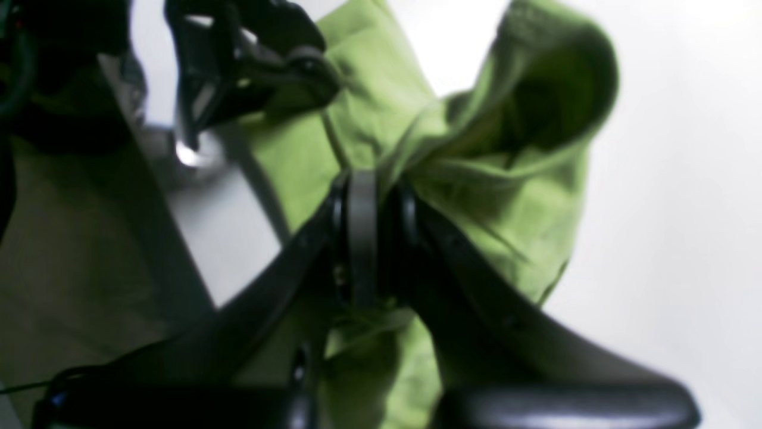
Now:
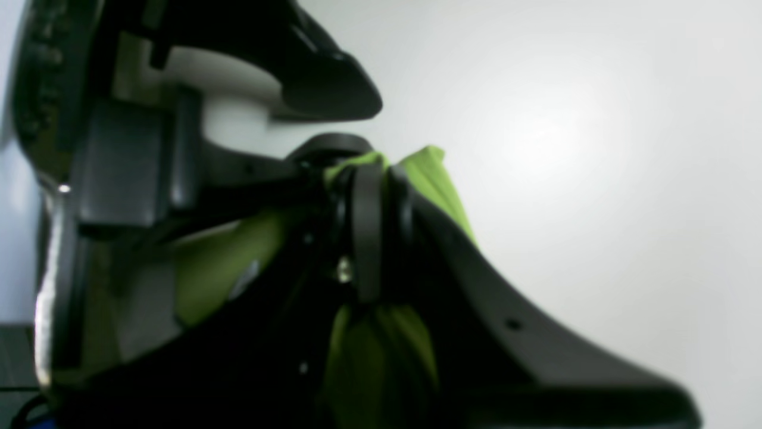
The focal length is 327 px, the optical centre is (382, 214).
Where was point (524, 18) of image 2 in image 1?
out of view
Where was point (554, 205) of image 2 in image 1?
[469, 63]
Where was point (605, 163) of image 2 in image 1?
[492, 31]
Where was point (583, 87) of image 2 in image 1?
out of view
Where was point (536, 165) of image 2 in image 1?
[452, 40]
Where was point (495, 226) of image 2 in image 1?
[436, 84]
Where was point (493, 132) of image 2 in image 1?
[420, 24]
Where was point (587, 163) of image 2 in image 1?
[482, 33]
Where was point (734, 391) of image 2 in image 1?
[604, 154]
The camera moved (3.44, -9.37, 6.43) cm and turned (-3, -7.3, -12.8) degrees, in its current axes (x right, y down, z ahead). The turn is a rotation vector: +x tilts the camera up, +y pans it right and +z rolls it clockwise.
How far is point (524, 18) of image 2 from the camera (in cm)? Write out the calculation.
Same point in image 1: out of view, so can't triangulate
Estimated depth ≈ 14.4 cm
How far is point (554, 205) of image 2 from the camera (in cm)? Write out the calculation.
Same point in image 1: (469, 63)
Lens distortion: small
With the camera's turn undone = (469, 63) rotated by (3, 7.3, 12.8) degrees = (554, 63)
Shift in y = 63 − 205 = -142 px
Pixels from centre = 63 − 214 = -151 px
Depth = (focal length × move down − pixels from centre × move ahead) ÷ shift = (327 × (-9.37) − (-151) × 6.43) ÷ (-142) = (-3063.99 − (-970.93)) ÷ (-142) = -2093.06 ÷ (-142) = 14.7 cm
